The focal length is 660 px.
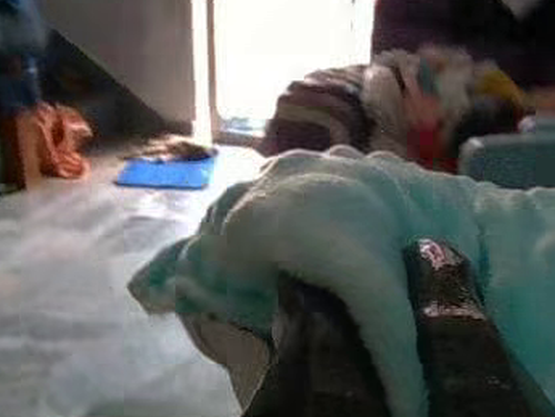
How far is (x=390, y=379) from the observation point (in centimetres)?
6.6

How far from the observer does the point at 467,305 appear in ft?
0.24

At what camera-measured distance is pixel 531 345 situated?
0.10 meters

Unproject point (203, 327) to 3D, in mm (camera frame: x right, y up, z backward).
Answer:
(-14, -23, -124)

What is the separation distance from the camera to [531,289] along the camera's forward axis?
0.368 ft

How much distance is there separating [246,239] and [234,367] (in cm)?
3.3

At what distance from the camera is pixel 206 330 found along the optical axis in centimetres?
12.4

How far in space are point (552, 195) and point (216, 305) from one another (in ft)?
0.26

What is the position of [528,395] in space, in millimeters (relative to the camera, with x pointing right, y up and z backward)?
(24, -18, -60)

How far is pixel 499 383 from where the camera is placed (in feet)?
0.20

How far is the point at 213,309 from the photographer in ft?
0.39

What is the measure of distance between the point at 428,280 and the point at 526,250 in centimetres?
4.9

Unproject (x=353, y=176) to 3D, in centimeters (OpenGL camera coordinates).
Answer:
(1.3, 0.5, -10.8)

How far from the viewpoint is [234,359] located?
0.12 metres

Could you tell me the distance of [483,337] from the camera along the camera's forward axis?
0.218ft
